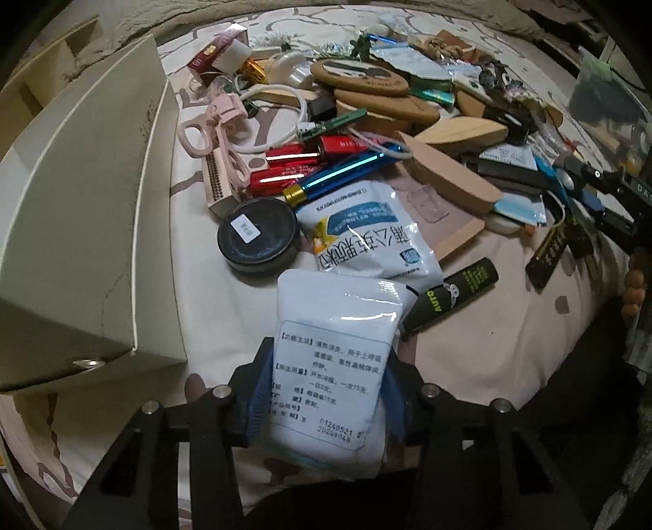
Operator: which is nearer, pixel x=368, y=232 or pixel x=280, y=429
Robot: Pixel x=280, y=429
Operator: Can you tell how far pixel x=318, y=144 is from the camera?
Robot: 0.161 m
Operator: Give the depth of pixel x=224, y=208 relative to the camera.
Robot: 0.152 m
